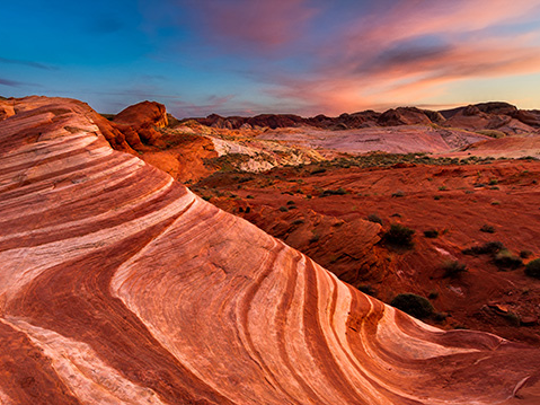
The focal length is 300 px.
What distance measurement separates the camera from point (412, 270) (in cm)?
1372

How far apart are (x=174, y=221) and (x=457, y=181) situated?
32.0 metres

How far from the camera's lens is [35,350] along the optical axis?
11.9 feet

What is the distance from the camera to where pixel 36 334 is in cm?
397

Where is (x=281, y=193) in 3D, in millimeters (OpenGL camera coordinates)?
(974, 843, -28352)

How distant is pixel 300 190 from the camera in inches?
1178

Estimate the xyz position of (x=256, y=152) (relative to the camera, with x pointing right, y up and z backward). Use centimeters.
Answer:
(-273, 939, -5694)

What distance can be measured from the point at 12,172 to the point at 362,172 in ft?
118

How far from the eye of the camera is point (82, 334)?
13.6 feet

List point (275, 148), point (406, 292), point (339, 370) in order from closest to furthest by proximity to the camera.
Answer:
point (339, 370) → point (406, 292) → point (275, 148)

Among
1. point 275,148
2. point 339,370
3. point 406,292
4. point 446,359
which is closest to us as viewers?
point 339,370

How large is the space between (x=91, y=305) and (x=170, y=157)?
1699 inches

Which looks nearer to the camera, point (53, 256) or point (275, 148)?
point (53, 256)

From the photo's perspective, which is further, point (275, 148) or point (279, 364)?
point (275, 148)

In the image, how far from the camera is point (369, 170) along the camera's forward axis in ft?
128

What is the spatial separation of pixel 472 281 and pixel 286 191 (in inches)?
731

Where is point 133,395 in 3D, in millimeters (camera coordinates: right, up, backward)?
(-1576, -2218, -3376)

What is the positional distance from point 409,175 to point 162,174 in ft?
101

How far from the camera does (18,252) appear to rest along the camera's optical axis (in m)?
5.78

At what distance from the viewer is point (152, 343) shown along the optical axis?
4.30m

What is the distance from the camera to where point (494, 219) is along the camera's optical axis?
1806 centimetres

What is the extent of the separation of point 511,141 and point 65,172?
273ft
